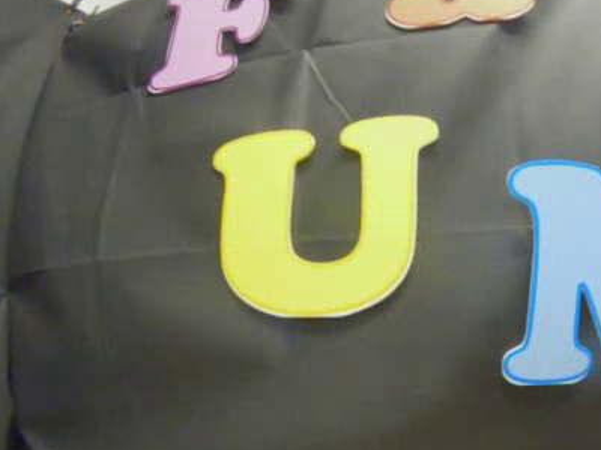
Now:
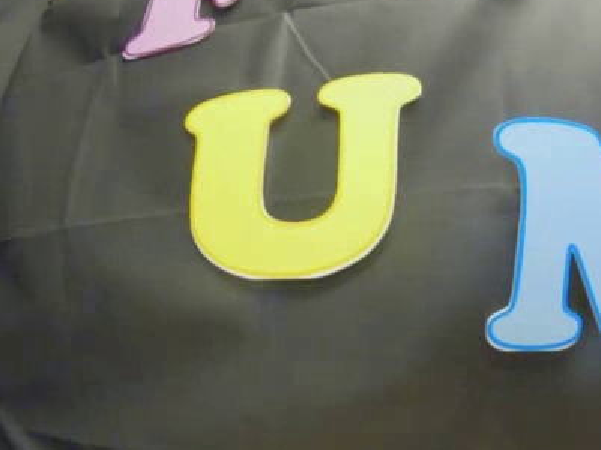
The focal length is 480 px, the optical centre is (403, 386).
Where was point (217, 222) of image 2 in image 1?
[246, 261]
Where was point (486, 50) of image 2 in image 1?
[498, 90]
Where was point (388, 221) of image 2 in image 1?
[409, 262]
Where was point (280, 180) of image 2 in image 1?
[306, 221]
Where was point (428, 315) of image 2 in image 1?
[448, 350]
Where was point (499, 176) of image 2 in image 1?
[513, 218]
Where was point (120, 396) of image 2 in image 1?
[152, 424]
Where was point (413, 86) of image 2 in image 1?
[431, 129]
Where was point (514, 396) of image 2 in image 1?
[529, 427]
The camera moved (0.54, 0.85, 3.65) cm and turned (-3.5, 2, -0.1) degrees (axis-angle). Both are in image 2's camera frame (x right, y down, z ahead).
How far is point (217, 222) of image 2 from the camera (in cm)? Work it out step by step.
Match in image 1: (246, 261)
Lens distortion: too large to triangulate
Estimated depth ≈ 56.0 cm
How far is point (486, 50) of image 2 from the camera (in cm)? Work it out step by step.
Match in image 1: (498, 90)
Lens distortion: too large to triangulate
Estimated depth ≈ 50.2 cm
